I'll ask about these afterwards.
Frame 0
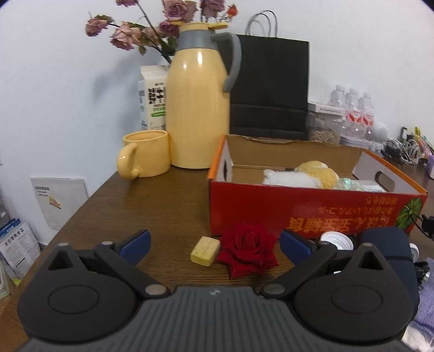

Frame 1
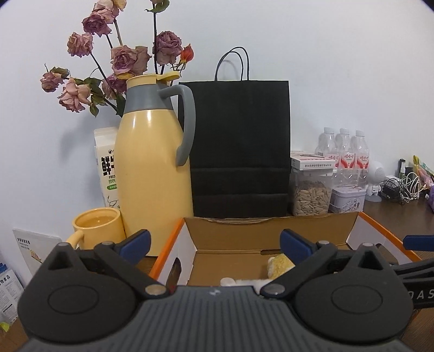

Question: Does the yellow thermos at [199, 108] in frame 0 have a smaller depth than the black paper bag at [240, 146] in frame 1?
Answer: yes

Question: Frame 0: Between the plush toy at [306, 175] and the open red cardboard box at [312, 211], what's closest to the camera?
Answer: the open red cardboard box

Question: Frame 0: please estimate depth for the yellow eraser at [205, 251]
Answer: 20cm

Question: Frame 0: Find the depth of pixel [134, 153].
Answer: 36cm

